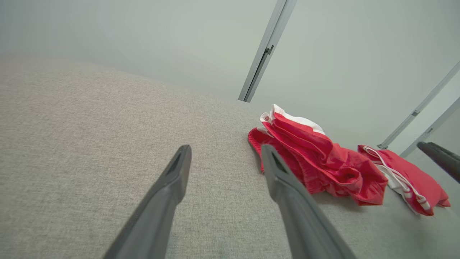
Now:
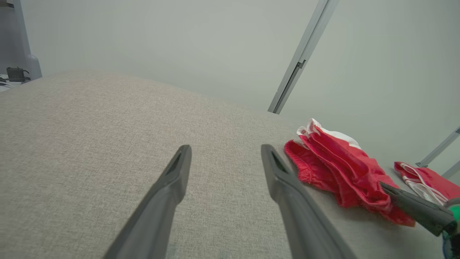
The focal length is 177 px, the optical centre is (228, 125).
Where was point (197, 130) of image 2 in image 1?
[150, 121]
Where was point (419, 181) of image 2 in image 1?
[381, 163]
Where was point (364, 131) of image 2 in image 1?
[331, 116]
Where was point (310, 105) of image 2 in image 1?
[279, 92]
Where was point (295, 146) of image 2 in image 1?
[259, 134]
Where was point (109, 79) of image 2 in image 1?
[44, 66]
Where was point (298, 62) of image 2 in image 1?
[266, 48]
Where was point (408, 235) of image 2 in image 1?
[372, 215]
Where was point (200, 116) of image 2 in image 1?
[155, 106]
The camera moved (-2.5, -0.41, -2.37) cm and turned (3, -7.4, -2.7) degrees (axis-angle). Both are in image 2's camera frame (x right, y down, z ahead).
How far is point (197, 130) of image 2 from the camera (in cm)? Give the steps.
In image 1: (150, 121)
Lens distortion: small
Without the rotation = (150, 121) rotated by (-3, 7.4, 2.7) degrees = (176, 127)
Parallax in x = 176 - 197 = -21 px
Pixels from centre = 176 - 228 = -52 px
Depth = (focal length × move right - pixels from centre × move ahead) / parallax = (177 × (-2.5) - (-52) × (-2.37)) / (-21) = (-442.5 - 123.24) / (-21) = -565.74 / (-21) = 26.9 cm
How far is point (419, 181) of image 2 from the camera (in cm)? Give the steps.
In image 1: (381, 163)
Lens distortion: too large to triangulate
Estimated depth ≈ 31.6 cm
